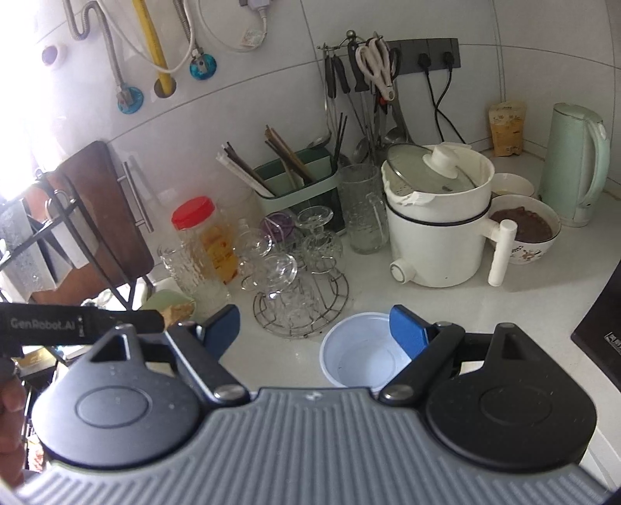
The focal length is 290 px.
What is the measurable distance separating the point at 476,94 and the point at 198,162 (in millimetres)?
776

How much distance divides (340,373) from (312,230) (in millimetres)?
221

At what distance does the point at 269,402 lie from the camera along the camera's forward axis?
5.3 centimetres

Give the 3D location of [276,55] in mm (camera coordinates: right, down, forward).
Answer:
(-77, -366, 482)

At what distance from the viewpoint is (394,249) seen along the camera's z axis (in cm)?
45.6

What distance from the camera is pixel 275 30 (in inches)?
17.86

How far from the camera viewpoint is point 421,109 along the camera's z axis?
64.1cm

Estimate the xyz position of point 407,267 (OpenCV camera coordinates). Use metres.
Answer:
(0.143, 0.041, 0.427)

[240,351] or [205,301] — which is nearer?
[240,351]

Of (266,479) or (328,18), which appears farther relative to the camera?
(328,18)

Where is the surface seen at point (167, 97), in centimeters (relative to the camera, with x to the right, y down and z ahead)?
(-28.4, -27.5, 45.3)

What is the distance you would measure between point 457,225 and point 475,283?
0.451 ft

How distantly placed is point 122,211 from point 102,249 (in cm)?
8.8

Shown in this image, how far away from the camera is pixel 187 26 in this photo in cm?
37.8

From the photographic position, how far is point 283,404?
0.172 ft

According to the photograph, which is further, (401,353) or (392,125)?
(392,125)

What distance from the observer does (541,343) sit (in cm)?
29.4

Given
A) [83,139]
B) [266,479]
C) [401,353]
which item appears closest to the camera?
[266,479]

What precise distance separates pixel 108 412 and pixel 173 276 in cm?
47.3

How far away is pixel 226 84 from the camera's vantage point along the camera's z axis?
0.481m

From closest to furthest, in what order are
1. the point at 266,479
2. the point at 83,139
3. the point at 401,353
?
the point at 266,479, the point at 401,353, the point at 83,139

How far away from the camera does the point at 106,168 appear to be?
445 millimetres

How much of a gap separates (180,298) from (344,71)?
0.526 m
